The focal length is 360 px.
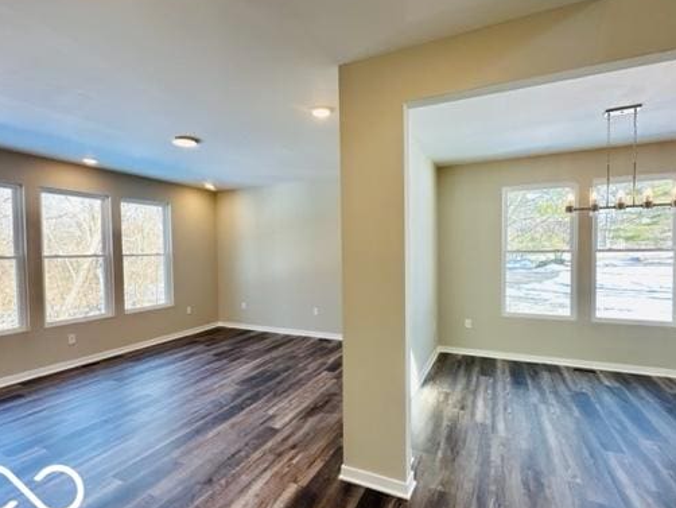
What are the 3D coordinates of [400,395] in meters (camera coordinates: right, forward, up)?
(0.37, 2.14, -0.84)

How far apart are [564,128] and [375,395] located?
316 centimetres

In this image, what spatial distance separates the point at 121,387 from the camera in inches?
153

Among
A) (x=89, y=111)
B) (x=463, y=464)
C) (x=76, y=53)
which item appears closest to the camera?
(x=76, y=53)

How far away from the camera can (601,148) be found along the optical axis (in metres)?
4.25

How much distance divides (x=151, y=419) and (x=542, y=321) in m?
4.46

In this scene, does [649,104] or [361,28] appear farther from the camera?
[649,104]

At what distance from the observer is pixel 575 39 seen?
5.72 feet

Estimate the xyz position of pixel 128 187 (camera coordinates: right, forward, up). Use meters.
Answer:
(-3.13, 5.41, 0.98)

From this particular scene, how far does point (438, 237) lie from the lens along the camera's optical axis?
16.5ft

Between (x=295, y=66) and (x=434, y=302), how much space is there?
3427 millimetres

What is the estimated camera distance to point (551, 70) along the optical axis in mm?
1796

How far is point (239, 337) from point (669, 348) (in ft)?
19.0

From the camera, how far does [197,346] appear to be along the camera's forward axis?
5.53 meters

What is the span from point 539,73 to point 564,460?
2.49 meters

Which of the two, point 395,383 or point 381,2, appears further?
point 395,383

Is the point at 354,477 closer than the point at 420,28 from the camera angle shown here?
No

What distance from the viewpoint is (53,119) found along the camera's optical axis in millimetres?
3113

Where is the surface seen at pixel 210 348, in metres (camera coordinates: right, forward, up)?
(-1.93, 5.45, -1.44)

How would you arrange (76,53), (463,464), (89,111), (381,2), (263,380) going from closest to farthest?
1. (381,2)
2. (76,53)
3. (463,464)
4. (89,111)
5. (263,380)

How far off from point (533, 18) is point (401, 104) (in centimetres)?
73

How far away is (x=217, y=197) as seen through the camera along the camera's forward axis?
700 cm

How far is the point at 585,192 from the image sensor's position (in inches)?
171
